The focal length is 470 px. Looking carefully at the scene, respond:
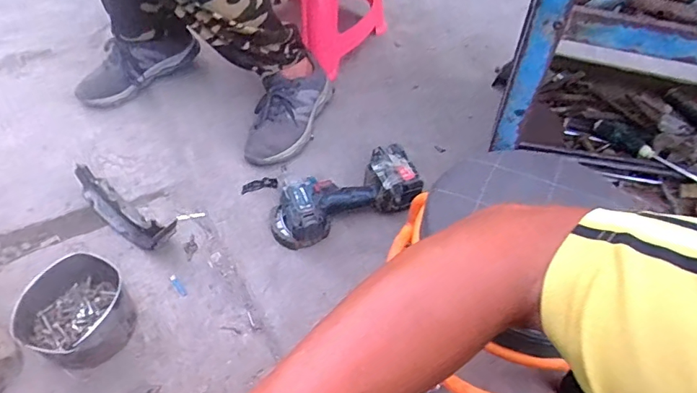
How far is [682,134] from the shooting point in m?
0.827

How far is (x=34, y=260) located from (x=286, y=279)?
41.2 cm

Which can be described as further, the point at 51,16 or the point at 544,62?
the point at 51,16

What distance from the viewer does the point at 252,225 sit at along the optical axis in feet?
2.700

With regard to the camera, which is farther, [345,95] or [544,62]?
[345,95]

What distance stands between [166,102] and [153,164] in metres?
0.176

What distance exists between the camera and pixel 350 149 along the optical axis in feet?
3.177

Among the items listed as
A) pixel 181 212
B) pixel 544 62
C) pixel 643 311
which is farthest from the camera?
pixel 181 212

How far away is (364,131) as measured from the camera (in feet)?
3.319

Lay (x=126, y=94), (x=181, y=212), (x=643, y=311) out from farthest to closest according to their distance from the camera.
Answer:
(x=126, y=94), (x=181, y=212), (x=643, y=311)

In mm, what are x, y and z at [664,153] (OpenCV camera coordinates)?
(560, -76, 827)

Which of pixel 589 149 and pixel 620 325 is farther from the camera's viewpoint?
pixel 589 149

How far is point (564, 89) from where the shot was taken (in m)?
0.940

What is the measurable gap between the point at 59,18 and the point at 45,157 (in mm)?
420

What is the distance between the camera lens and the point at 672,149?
32.67 inches

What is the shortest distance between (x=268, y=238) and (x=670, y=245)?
64.6 centimetres

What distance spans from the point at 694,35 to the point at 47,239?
953 mm

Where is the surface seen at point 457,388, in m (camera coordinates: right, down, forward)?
(0.135, 0.237, 0.577)

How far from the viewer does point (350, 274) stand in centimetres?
78.7

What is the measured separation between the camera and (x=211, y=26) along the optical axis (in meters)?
0.743

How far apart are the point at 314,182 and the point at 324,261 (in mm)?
136

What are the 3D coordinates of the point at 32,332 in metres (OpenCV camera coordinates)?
(-0.427, 0.184, 0.632)

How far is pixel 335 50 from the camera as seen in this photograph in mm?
1035
